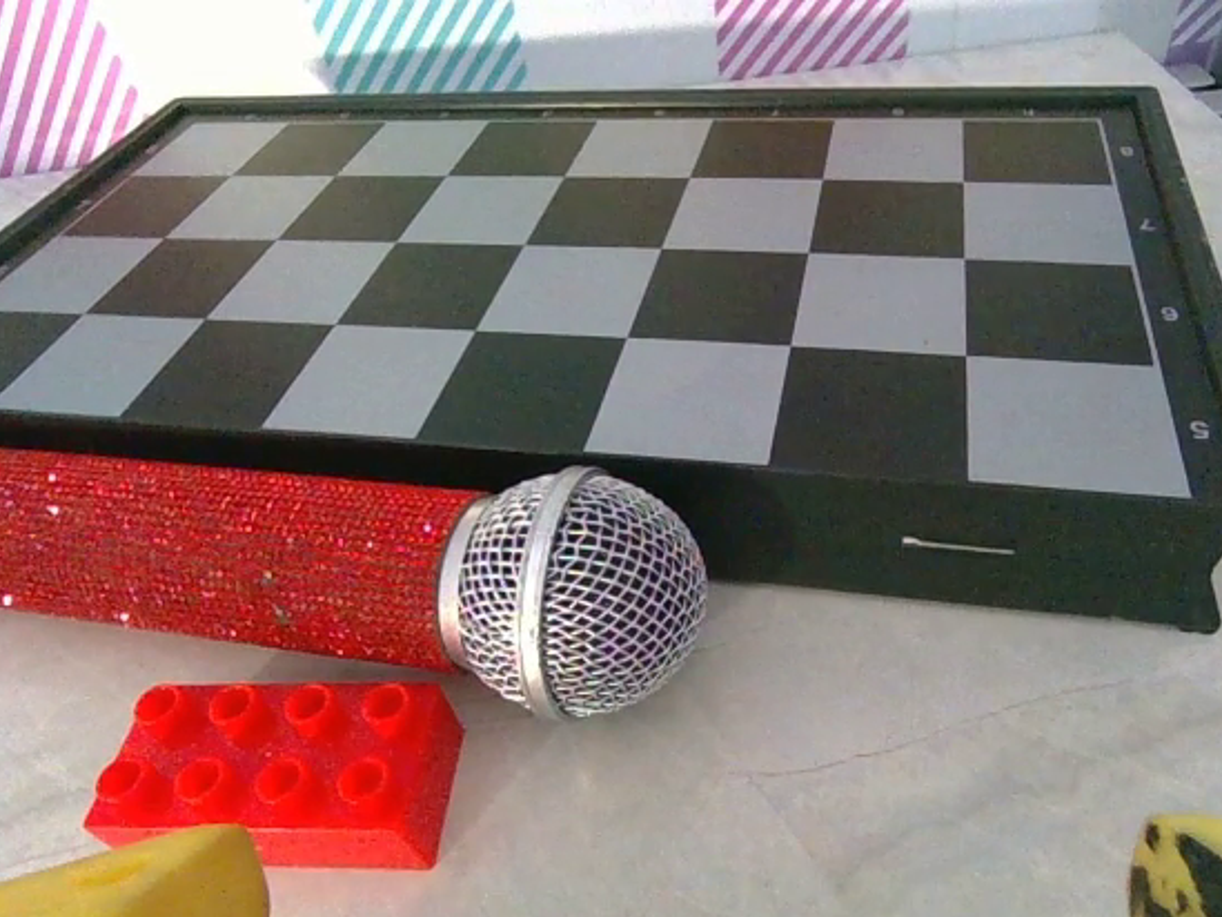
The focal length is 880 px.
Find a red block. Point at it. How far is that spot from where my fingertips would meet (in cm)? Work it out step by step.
Where the fingertips would meet: pixel (693, 867), depth ≈ 9.3 cm
Red block: pixel (337, 768), depth ≈ 16.7 cm
Ahead = object depth - fingertip depth = 16.7 - 9.3 = 7.4 cm
Right of the fingertips ≈ -6.7 cm
Down from the fingertips ≈ 0.9 cm
Straight-line distance = sqrt(ahead^2 + right^2 + down^2) = sqrt(7.4^2 + (-6.7)^2 + 0.9^2) = 10.0 cm
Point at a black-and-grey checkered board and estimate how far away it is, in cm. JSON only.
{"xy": [900, 299], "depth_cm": 21.5}
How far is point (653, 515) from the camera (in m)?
0.171
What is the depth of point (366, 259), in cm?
25.0
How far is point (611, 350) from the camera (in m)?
0.211
